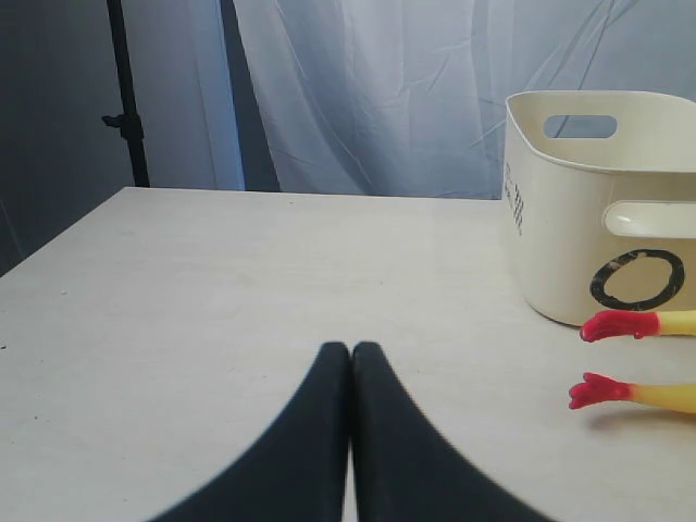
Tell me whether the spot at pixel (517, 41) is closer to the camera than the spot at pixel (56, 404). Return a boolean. false
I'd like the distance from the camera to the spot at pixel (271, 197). about 70.7 cm
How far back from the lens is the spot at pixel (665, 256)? about 39.6 cm
